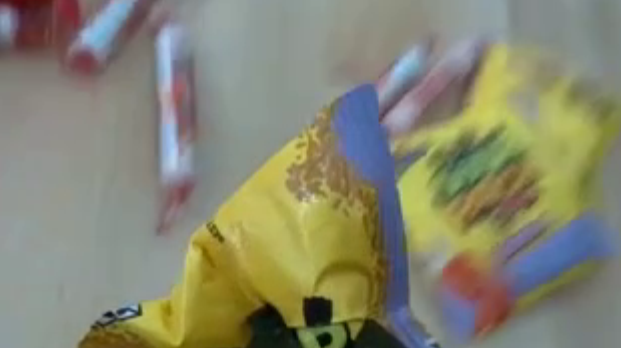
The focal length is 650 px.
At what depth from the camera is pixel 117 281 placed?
199mm

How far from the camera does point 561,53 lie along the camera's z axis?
0.326 meters

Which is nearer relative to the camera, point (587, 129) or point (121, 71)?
point (121, 71)

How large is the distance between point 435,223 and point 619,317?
87 millimetres

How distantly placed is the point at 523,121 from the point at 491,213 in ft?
0.139

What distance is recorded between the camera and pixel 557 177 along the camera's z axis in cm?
24.9

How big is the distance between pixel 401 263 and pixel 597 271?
0.187 meters

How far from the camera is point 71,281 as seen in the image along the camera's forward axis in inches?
7.65

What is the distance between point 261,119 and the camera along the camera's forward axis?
0.249 metres

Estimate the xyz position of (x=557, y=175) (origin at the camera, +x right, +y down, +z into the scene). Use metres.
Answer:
(0.091, 0.001, 0.249)

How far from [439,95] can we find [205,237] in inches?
7.24

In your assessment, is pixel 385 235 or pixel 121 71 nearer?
pixel 385 235

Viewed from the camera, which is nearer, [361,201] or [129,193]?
[361,201]

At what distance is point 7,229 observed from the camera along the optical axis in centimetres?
19.6

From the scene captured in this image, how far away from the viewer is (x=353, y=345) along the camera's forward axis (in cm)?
9.2

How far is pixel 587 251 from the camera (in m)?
0.247

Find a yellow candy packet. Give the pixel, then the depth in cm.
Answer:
(281,259), 10.0 cm

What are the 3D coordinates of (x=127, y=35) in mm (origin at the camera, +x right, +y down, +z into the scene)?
(-69, -52, 245)
